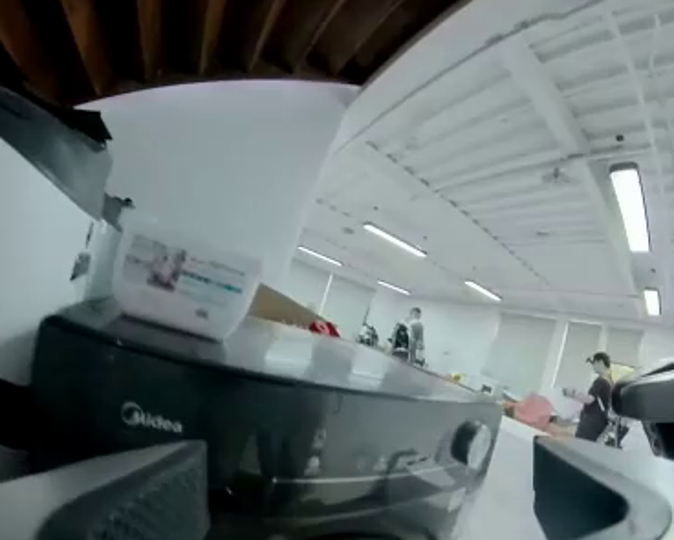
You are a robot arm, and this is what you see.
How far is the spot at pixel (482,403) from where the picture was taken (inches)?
Approximately 12.5 inches
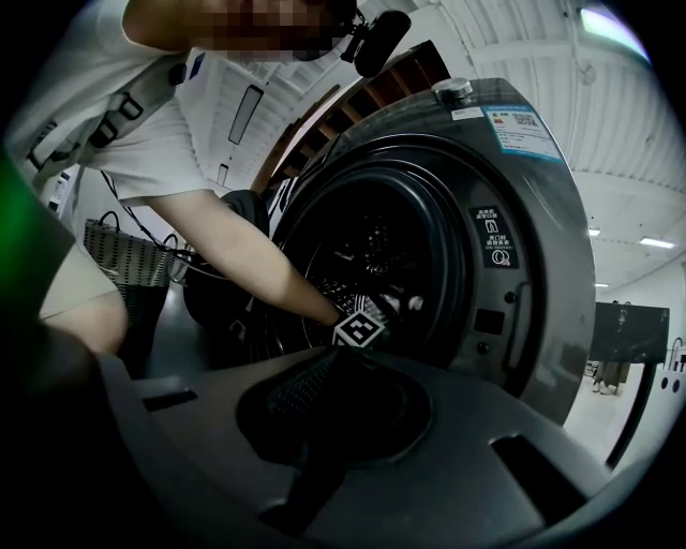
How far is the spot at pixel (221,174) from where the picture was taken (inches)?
Approximately 109.1 inches
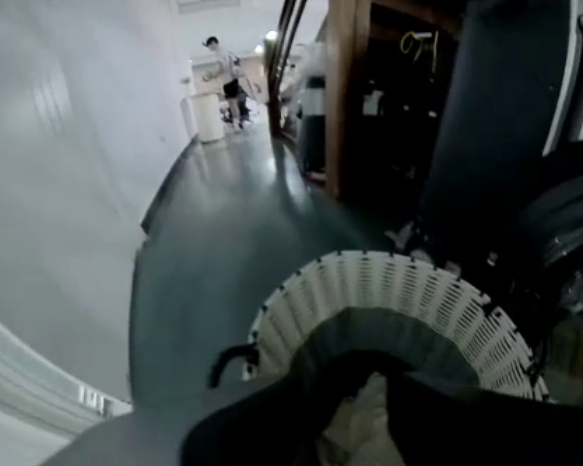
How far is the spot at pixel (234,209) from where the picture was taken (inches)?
Approximately 53.9 inches
